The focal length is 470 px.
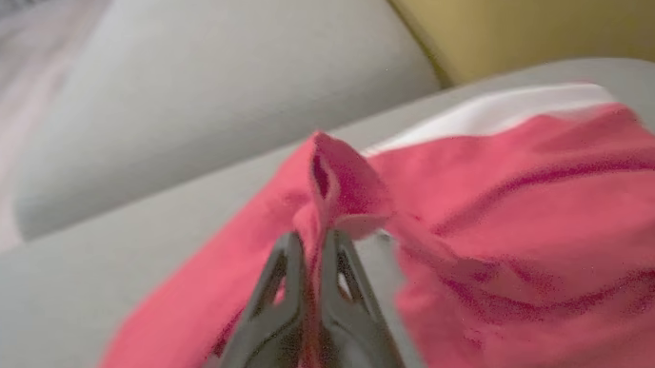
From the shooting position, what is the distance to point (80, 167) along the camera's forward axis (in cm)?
53.6

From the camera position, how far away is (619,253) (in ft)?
0.572

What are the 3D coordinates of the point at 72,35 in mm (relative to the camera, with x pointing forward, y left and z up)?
(2272, 1252, 731)

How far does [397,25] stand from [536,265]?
0.456 m

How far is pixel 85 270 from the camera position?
332 millimetres

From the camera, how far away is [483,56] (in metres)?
0.510

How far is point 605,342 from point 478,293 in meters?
0.050

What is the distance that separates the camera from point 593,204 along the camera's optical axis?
0.624 ft

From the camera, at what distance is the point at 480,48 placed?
20.06 inches

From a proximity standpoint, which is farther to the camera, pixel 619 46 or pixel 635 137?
pixel 619 46

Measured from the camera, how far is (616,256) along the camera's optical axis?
0.573 ft

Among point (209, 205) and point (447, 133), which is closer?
point (447, 133)

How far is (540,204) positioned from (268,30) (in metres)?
0.488

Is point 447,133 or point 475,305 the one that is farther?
point 447,133

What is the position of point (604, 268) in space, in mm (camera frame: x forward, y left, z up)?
(176, -103, -32)

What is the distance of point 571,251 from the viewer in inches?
7.00

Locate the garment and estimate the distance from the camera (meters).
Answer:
(603, 238), 0.176 meters

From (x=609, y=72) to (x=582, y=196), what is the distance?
0.226 meters
